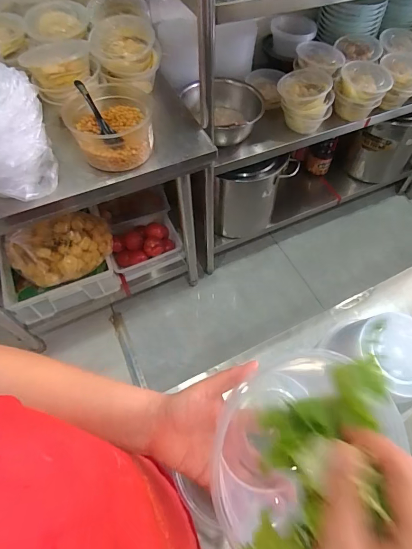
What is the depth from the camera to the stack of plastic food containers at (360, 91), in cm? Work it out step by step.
Opposite edges: (359, 60), (359, 120)
Real size parallel to the image plane ≈ 21.2 cm
Apparent size = 120 − 60 = 60 px
Focal length ≈ 360 px
Distance from the camera = focal length × real size ÷ apparent size = 360 × 21.2 ÷ 60 = 127.2 cm
